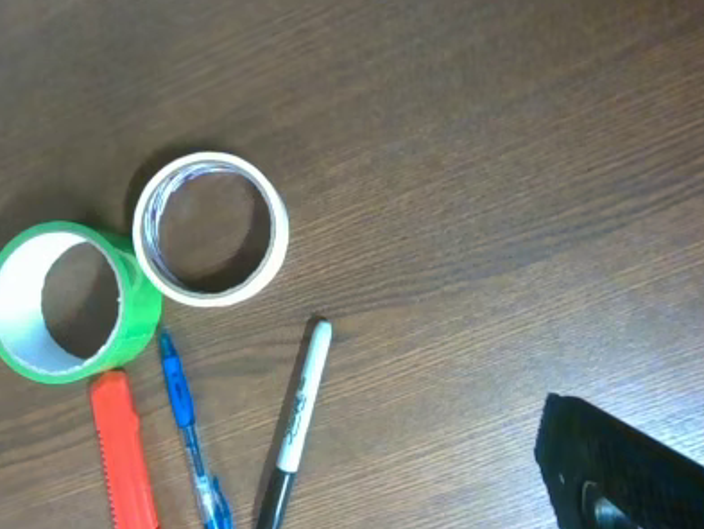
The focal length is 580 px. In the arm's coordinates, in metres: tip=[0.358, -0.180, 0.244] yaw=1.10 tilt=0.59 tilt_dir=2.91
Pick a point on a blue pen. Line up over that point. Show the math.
Blue pen: pixel (206, 483)
Where the gripper would land: (334, 330)
Error right in the picture ~ -0.074 m
Error up in the picture ~ -0.090 m
Picture right, in the arm's axes = (cos(yaw), sin(yaw)) = (cos(1.10), sin(1.10)) = (0.454, 0.891)
Picture up, in the arm's axes = (-sin(yaw), cos(yaw)) = (-0.891, 0.454)
Move = error right * picture right + error up * picture up = -0.074 * (0.454, 0.891) + (-0.090) * (-0.891, 0.454) = (0.047, -0.107) m
New position = tip + move = (0.358, -0.180) + (0.047, -0.107) = (0.405, -0.287) m
Length of the move = sqrt(0.047**2 + (-0.107)**2) = 0.117 m
Lined up to begin with (within 0.02 m)? 0.117 >= 0.02, so no
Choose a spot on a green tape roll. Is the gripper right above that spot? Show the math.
Green tape roll: pixel (31, 352)
Where the gripper would land: (334, 330)
Error right in the picture ~ -0.174 m
Error up in the picture ~ -0.015 m
Picture right, in the arm's axes = (cos(yaw), sin(yaw)) = (cos(1.10), sin(1.10)) = (0.454, 0.891)
Picture up, in the arm's axes = (-sin(yaw), cos(yaw)) = (-0.891, 0.454)
Move = error right * picture right + error up * picture up = -0.174 * (0.454, 0.891) + (-0.015) * (-0.891, 0.454) = (-0.066, -0.162) m
New position = tip + move = (0.358, -0.180) + (-0.066, -0.162) = (0.292, -0.342) m
Length of the move = sqrt((-0.066)**2 + (-0.162)**2) = 0.175 m
Lined up (within 0.02 m)? 0.175 >= 0.02, so no
